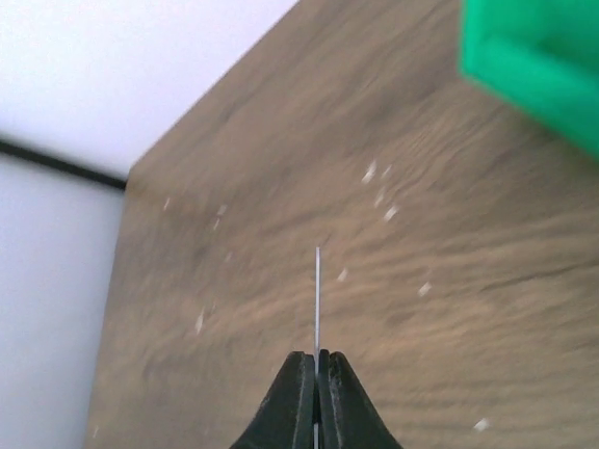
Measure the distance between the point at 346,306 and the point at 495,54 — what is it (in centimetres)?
19.7

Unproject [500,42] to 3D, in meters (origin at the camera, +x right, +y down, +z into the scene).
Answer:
(0.112, -0.101, 0.222)

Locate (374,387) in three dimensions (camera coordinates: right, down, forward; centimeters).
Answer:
(5.2, 11.2, 27.6)

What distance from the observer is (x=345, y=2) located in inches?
16.81

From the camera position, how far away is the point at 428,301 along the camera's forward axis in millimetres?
262

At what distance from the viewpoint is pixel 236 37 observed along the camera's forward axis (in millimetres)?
560

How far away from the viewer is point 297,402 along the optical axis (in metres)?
0.069

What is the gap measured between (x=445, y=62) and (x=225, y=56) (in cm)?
38.0

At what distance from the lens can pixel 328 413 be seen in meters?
0.070

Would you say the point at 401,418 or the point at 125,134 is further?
the point at 125,134

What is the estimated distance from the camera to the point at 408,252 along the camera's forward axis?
0.935ft

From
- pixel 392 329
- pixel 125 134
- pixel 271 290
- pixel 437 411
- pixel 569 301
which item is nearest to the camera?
pixel 569 301

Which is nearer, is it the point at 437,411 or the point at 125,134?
the point at 437,411

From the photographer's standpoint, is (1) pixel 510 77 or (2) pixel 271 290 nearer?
(1) pixel 510 77

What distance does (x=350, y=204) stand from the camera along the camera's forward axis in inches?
13.42

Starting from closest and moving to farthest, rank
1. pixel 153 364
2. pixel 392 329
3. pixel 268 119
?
pixel 392 329, pixel 268 119, pixel 153 364

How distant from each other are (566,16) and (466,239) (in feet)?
0.479

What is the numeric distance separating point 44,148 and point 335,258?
71.1 cm

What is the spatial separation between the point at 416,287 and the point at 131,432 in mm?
463

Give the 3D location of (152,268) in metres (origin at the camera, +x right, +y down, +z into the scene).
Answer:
(-0.225, 0.068, 0.624)

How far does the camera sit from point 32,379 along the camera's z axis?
2.254ft

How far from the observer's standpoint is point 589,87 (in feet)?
0.598

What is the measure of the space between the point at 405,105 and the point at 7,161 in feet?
2.532
